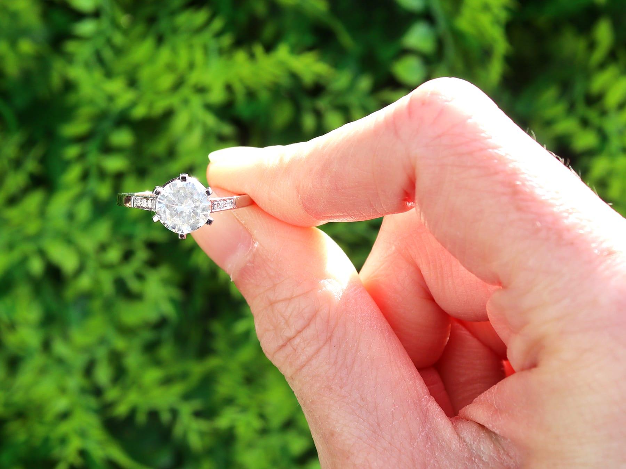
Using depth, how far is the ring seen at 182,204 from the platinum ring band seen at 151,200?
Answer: 0.2 in
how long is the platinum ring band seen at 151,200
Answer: 0.8 in
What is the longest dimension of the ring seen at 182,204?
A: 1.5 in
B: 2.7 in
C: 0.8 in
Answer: C
